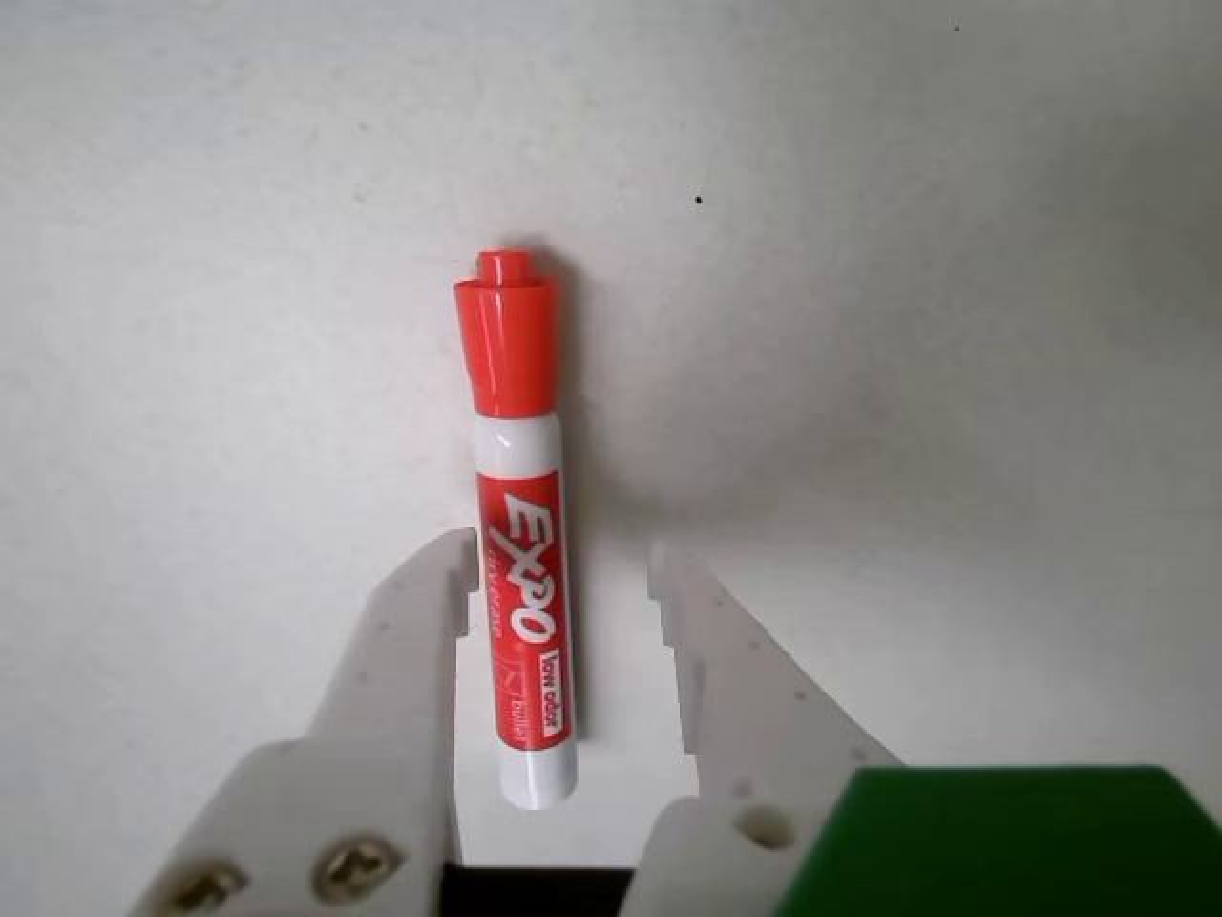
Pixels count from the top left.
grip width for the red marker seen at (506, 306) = 17 millimetres
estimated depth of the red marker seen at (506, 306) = 120 millimetres
